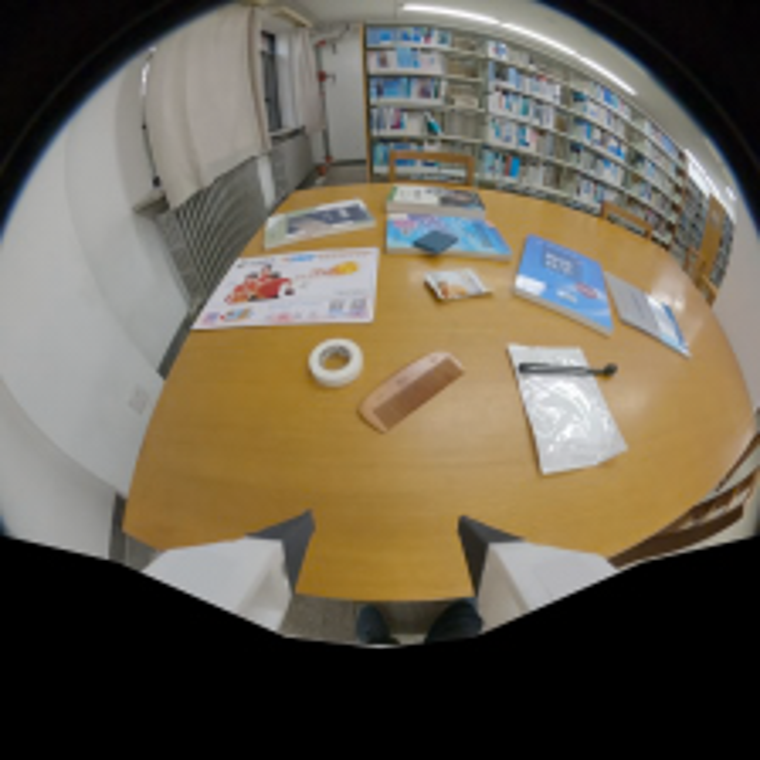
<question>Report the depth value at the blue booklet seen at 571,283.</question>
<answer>I'd estimate 475 mm.</answer>
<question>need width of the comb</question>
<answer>Around 41 mm across.</answer>
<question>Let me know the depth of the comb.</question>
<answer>Estimated at 355 mm.</answer>
